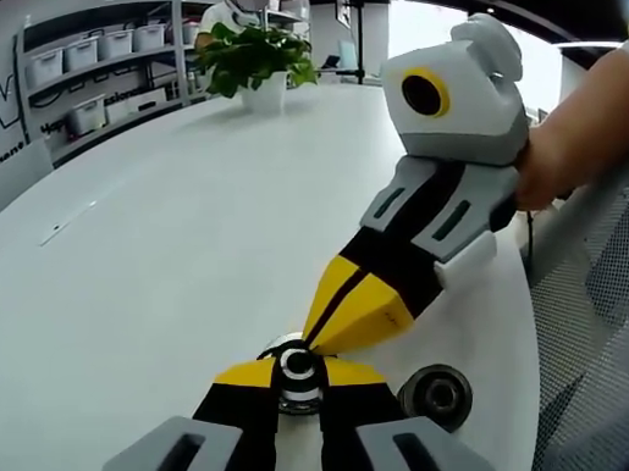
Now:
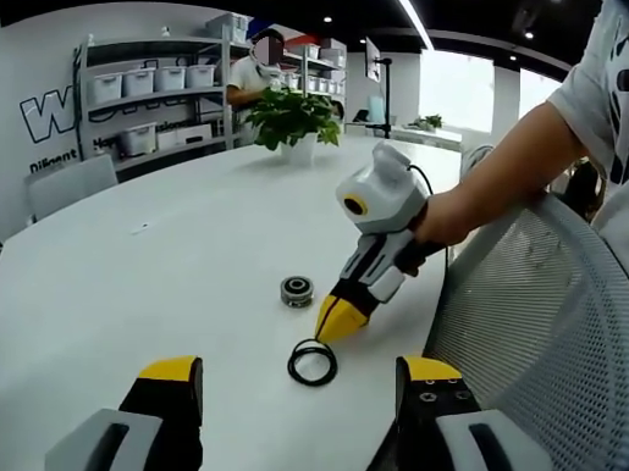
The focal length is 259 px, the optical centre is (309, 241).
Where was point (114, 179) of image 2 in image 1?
[49, 166]
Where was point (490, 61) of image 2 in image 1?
[464, 12]
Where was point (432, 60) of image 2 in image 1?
[402, 10]
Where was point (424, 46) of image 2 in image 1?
out of view
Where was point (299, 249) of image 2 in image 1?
[287, 244]
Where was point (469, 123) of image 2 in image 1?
hidden
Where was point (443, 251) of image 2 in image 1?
[506, 228]
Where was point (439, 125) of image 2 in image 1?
hidden
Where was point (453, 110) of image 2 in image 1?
hidden
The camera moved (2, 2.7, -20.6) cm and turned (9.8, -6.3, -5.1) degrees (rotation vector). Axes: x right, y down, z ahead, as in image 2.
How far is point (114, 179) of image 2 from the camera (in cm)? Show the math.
Match in image 1: (49, 166)
Lens distortion: too large to triangulate
Estimated depth: about 89.3 cm
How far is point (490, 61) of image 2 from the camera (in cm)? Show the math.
Match in image 1: (464, 12)
Lens distortion: too large to triangulate
Estimated depth: about 330.7 cm
